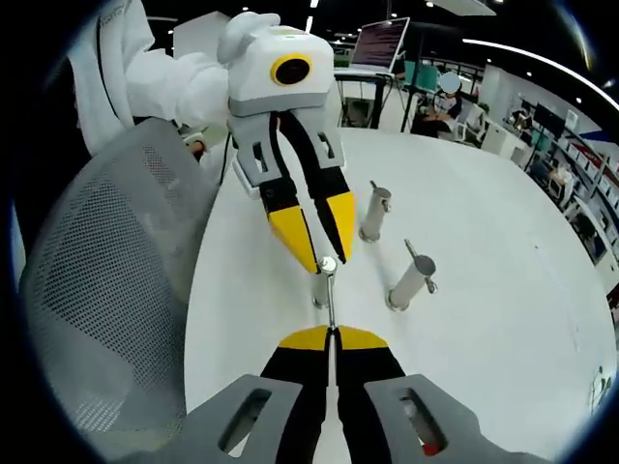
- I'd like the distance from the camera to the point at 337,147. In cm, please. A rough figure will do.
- 15 centimetres
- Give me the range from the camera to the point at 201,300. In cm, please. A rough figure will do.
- 18 centimetres
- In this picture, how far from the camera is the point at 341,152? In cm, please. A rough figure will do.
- 15 centimetres
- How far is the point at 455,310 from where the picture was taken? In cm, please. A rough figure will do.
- 18 centimetres
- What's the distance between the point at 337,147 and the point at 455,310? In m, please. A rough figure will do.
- 0.20 metres
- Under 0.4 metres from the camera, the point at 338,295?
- yes
